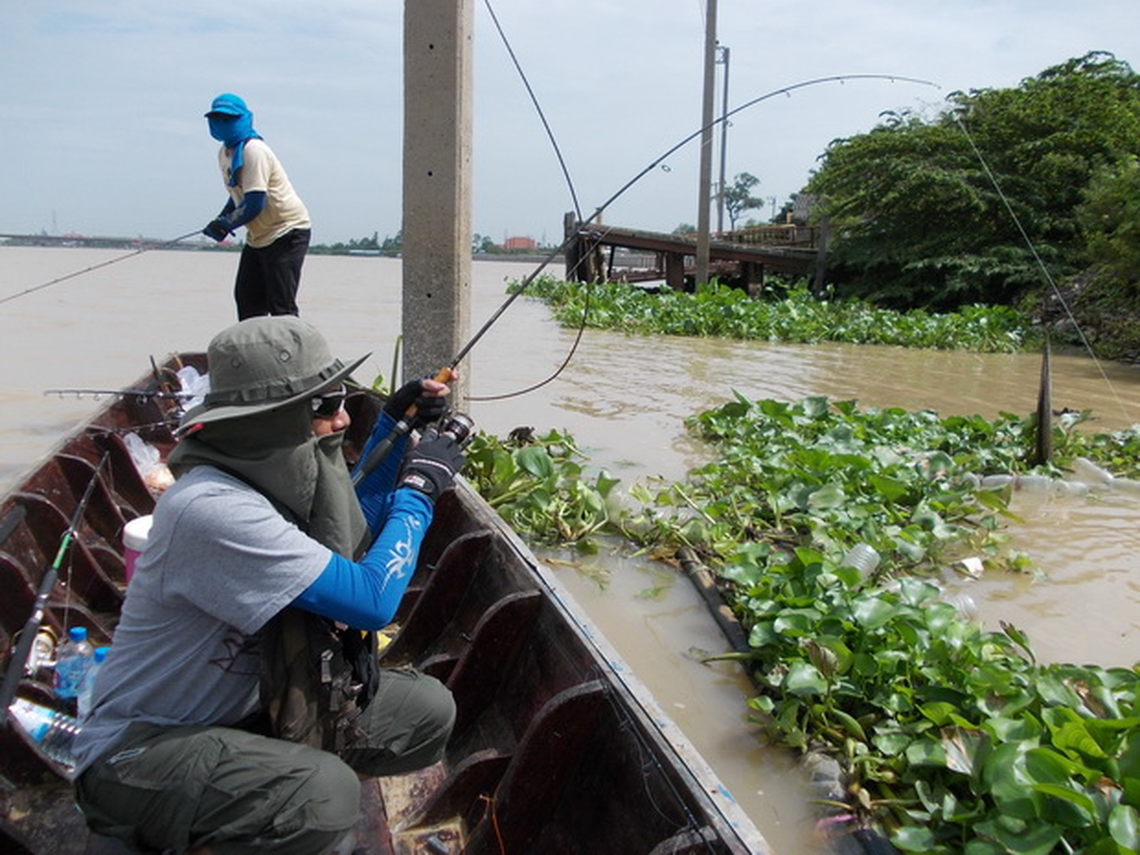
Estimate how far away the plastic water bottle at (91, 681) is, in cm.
278.5
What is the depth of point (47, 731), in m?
2.604
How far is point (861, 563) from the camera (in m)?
4.312
